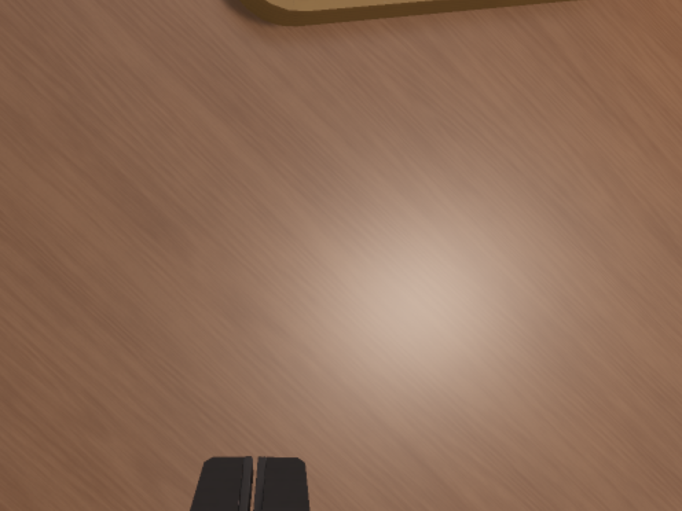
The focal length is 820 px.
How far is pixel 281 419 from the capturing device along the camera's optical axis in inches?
11.12

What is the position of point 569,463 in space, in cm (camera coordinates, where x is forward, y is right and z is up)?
(31.9, 8.8, -8.0)

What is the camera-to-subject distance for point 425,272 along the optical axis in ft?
1.037

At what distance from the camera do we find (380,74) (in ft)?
1.081

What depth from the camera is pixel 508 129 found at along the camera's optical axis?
0.346 metres

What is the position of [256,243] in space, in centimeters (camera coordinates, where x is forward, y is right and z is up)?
(29.4, -3.0, 0.4)

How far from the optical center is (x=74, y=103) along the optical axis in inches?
11.08

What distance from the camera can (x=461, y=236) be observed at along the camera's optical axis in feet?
1.068

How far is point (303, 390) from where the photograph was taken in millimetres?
288

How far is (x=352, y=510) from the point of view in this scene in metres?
0.284

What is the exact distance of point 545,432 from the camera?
31.9cm

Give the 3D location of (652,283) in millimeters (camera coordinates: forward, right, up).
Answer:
(355, 133, -12)
